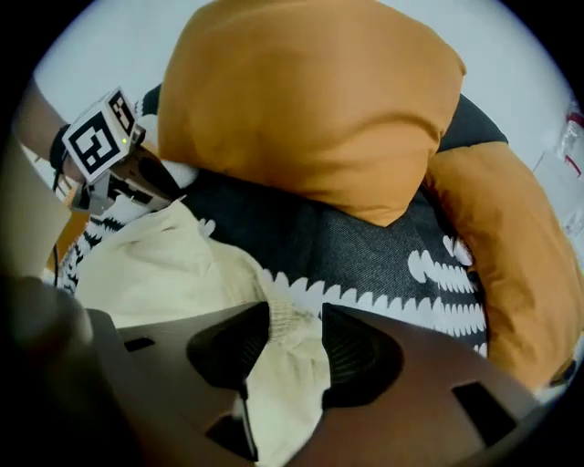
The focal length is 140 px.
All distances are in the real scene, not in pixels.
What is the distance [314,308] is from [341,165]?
162mm

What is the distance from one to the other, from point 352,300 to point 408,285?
0.078m

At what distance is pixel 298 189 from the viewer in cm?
19.5

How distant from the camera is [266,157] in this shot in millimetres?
167

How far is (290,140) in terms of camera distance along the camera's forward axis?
143 mm

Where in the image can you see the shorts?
[155, 273]

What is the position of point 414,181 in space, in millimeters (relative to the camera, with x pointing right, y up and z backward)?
(172, 74, -153)

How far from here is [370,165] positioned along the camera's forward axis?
14.1cm

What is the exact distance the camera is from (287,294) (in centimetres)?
13.9

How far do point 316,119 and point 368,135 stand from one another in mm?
59

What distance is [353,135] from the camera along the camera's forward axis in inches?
4.86

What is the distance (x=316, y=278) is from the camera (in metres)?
0.149

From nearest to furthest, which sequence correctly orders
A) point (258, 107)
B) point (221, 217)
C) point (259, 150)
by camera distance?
1. point (258, 107)
2. point (259, 150)
3. point (221, 217)

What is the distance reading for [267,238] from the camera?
0.183 m

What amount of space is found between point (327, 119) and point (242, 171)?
145mm

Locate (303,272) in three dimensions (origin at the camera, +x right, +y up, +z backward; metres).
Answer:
(0.011, -0.044, -0.154)

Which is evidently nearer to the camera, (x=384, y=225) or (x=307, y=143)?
(x=307, y=143)

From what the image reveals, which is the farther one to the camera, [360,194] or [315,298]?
[360,194]
